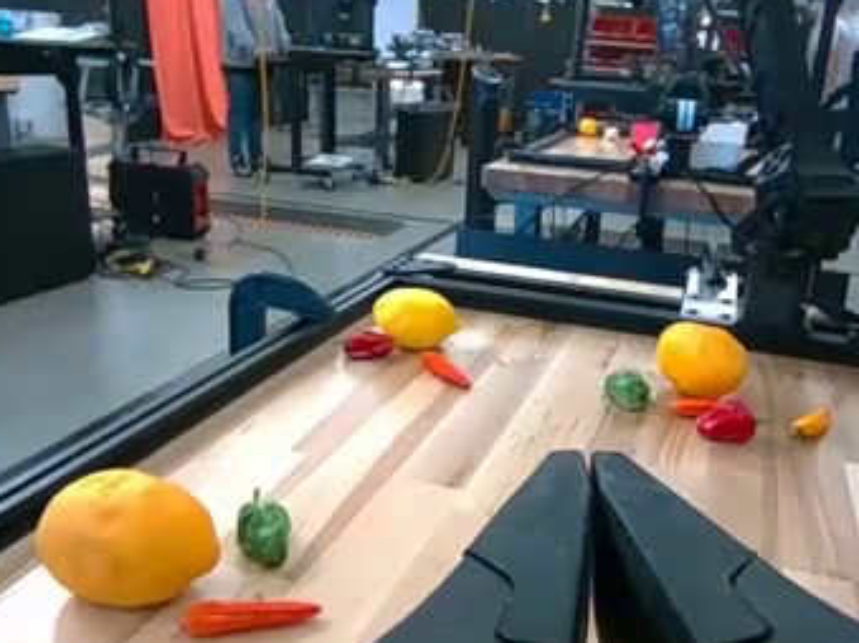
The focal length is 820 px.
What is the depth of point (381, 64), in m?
5.055
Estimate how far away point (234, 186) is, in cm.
528.8
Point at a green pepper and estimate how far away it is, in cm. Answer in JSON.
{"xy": [264, 517], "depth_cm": 39.7}
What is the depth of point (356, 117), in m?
5.746
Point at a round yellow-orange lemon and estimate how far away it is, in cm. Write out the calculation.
Position in the image: (127, 545)
Edge pixels: (71, 484), (178, 591)
Size in pixels = √((178 - 71)² + (591 - 484)²) = 151 px
Real size ≈ 6.5 cm
Distance from the camera = focal length × real size / size in pixels = 820 × 6.5 / 151 = 35.3 cm
